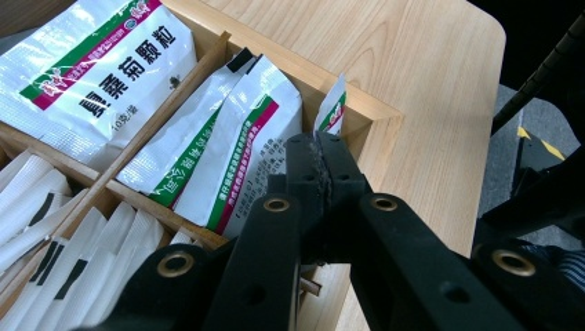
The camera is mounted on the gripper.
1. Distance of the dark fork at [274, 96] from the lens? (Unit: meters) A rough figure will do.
I can't see the dark fork here.
2. how far away is the surface at [123, 133] from the camera in this shot
(Unit: meters) A rough figure will do.
Roughly 0.10 metres from the viewpoint.
3. Compare the depth of the sachet at [331, 109] and the surface at [66, 293]; which is closer to the camera?
That's the surface at [66, 293].
